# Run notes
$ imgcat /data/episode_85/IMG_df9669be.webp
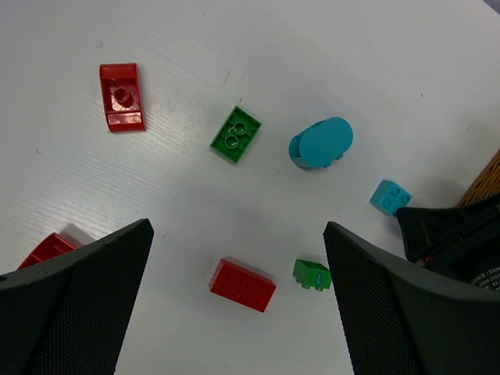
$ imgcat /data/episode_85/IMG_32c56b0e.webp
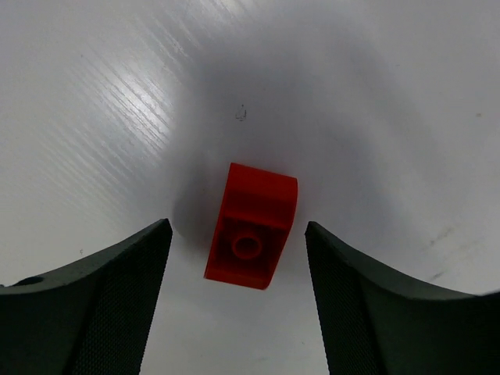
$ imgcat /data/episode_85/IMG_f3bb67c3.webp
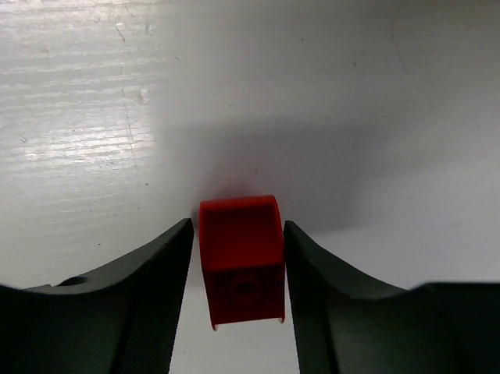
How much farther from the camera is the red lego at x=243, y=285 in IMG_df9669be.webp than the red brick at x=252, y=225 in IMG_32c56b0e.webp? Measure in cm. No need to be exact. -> 18 centimetres
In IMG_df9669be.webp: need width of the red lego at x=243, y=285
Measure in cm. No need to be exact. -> 3 centimetres
